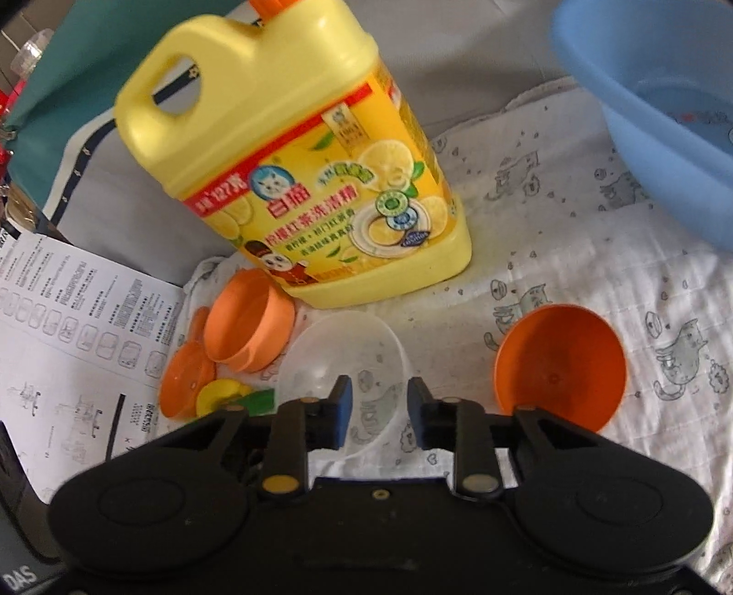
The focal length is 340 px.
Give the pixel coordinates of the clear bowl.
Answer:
[343, 366]

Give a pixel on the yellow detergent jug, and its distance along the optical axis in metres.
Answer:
(292, 174), 0.156 metres

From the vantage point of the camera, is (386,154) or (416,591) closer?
(416,591)

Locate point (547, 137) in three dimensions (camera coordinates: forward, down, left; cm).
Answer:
(21.6, -12.6, -12.8)

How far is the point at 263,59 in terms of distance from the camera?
0.357ft

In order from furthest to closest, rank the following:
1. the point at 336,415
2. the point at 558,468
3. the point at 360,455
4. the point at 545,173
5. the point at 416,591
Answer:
the point at 545,173 → the point at 360,455 → the point at 336,415 → the point at 558,468 → the point at 416,591

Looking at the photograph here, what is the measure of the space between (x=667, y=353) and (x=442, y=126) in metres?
0.243

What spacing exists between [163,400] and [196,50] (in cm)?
33.8

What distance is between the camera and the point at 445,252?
20.8 cm

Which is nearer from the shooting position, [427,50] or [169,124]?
[169,124]

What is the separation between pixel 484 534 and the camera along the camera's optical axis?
0.043 m

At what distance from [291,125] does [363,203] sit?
0.187 ft

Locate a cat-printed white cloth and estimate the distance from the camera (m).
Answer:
(573,275), 0.180 m

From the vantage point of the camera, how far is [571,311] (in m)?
0.140

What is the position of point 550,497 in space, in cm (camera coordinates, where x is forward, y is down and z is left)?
(4.8, 3.5, -3.0)

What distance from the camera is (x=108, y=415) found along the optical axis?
1.123ft

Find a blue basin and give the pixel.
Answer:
(651, 115)

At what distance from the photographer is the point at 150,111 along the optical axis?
14.7 cm

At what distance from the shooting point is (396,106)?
0.141 m

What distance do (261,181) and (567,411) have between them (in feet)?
0.635

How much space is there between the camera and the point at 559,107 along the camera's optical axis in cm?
21.0
